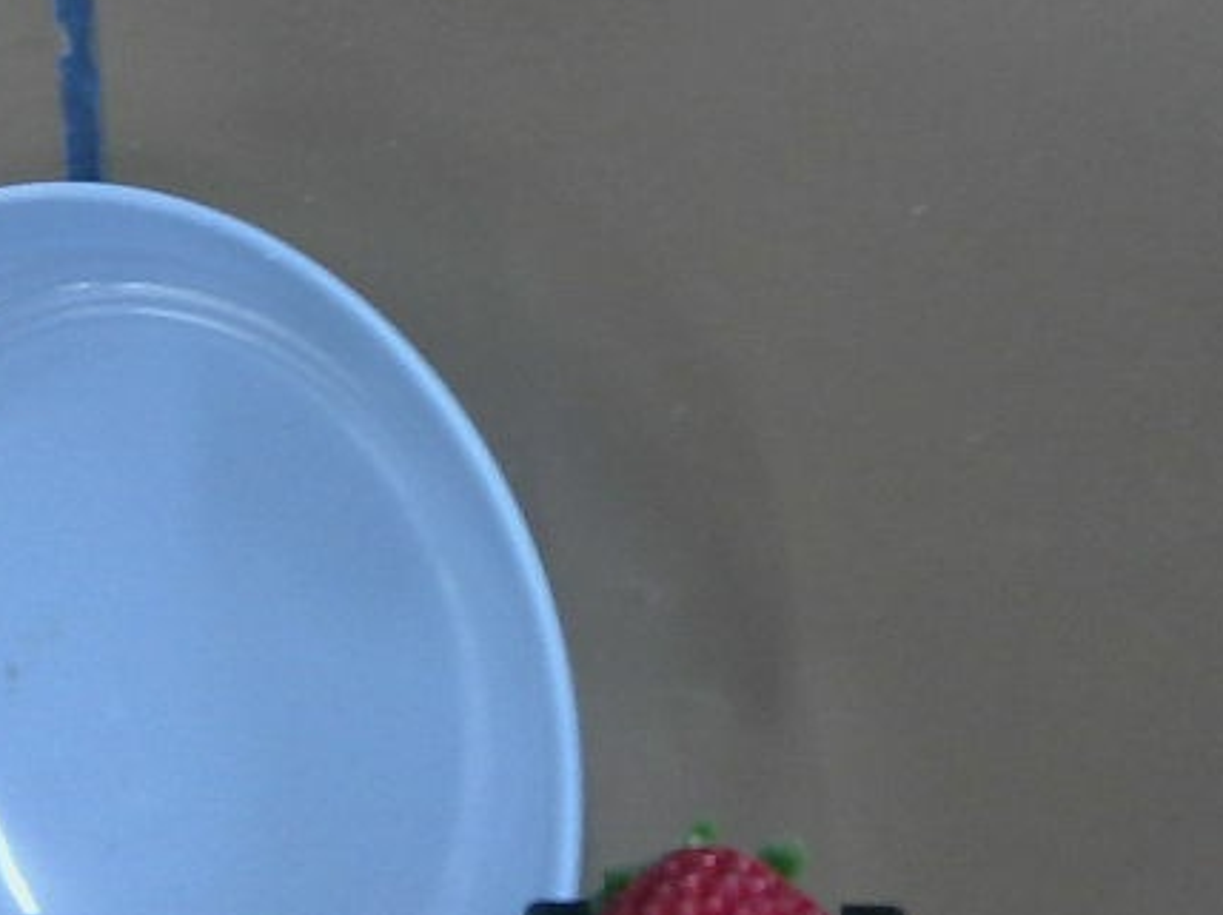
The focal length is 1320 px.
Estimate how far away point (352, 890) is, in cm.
24.0
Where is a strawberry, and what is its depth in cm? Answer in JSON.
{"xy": [705, 902], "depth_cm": 13.9}
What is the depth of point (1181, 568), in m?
0.21
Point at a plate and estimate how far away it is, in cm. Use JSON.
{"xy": [124, 622], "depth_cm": 25.9}
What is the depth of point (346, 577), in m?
0.24
